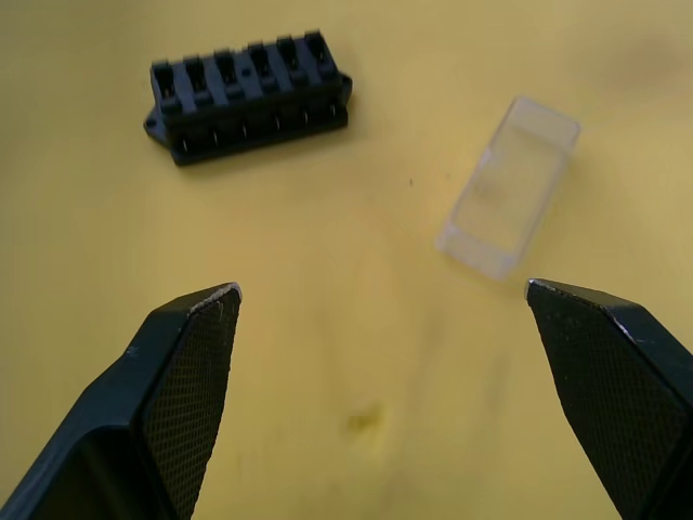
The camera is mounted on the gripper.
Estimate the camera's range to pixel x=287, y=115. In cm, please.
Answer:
20.7
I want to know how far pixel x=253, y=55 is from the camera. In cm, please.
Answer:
20.6
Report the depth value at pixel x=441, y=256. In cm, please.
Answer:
19.7
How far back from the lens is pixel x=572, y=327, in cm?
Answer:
8.4
